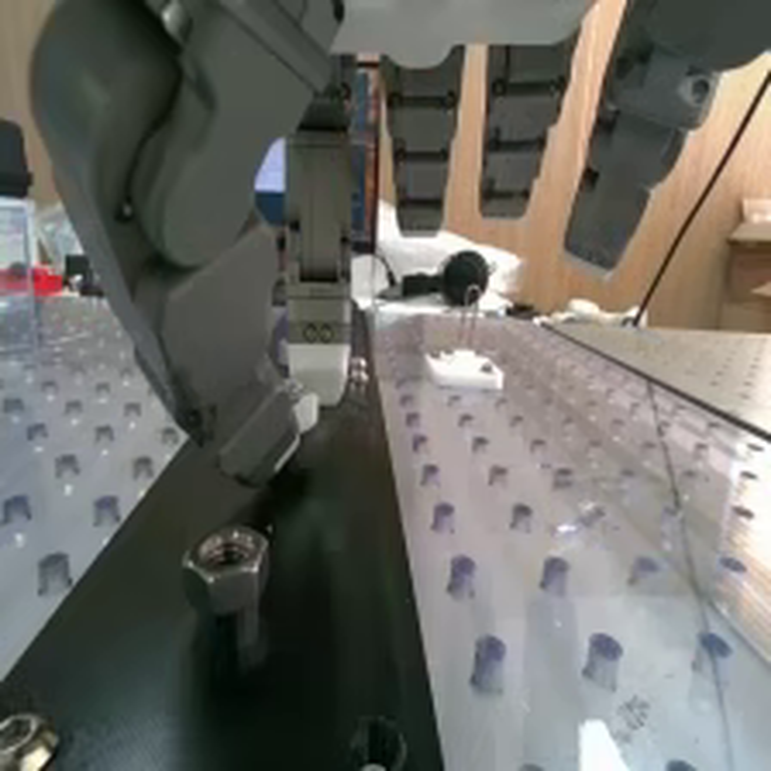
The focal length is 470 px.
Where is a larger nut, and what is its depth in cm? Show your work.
Location: (225, 573)
Opposite edges: (184, 571), (266, 571)
Apparent size = 266 - 184 = 82 px
Actual size ~ 1.3 cm
Distance from the camera = focal length * actual size / apparent size = 470 * 1.3 / 82 = 7.5 cm
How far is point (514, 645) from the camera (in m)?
0.098
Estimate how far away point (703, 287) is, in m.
2.852
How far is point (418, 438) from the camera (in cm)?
19.3
